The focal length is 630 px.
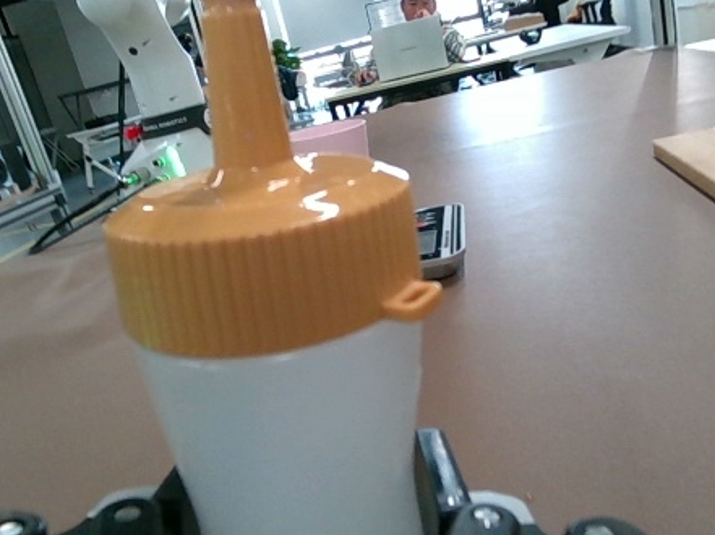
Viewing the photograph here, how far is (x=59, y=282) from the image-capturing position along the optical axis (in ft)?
2.431

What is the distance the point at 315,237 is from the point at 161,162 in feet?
3.415

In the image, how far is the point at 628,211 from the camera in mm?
521

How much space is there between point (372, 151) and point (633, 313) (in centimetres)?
78.6

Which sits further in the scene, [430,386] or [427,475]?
[430,386]

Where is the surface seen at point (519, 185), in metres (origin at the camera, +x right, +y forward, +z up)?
(0.176, 0.674, 0.089)

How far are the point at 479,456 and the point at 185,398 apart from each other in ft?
0.648

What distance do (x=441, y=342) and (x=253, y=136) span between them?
29.3 centimetres

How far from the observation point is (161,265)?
0.102 metres

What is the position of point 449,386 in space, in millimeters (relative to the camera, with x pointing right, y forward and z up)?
(49, 338, -63)

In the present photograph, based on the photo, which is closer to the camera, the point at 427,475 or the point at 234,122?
the point at 234,122

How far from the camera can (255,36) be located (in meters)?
0.106

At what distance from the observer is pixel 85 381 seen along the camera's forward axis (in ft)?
1.494

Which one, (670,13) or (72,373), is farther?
(670,13)

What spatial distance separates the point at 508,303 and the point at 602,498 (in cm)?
18.5

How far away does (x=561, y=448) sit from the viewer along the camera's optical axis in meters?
0.272

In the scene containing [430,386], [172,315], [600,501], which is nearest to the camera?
[172,315]

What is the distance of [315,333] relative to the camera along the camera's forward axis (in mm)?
104

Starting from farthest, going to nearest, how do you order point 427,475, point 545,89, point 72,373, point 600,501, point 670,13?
1. point 670,13
2. point 545,89
3. point 72,373
4. point 600,501
5. point 427,475

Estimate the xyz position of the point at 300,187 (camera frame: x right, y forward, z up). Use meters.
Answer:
(-0.010, 0.108, 0.014)

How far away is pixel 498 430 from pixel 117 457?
206mm

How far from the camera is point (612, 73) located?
1.317 m

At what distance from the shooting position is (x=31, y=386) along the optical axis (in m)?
0.469
